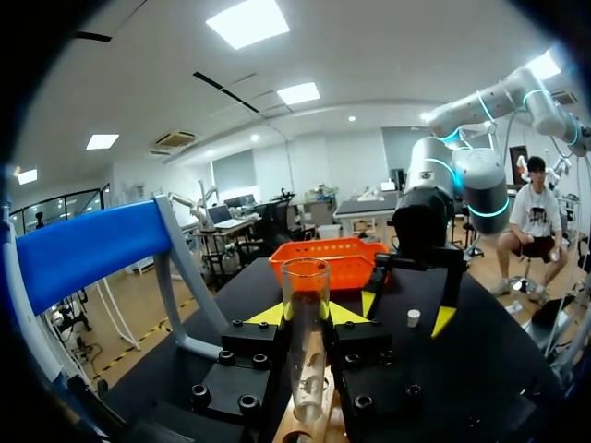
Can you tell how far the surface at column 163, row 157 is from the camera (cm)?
378.5 centimeters
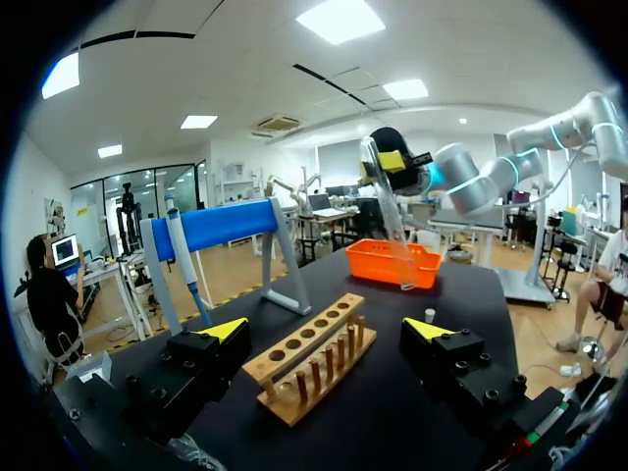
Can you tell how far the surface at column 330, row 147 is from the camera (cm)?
570.9 centimeters
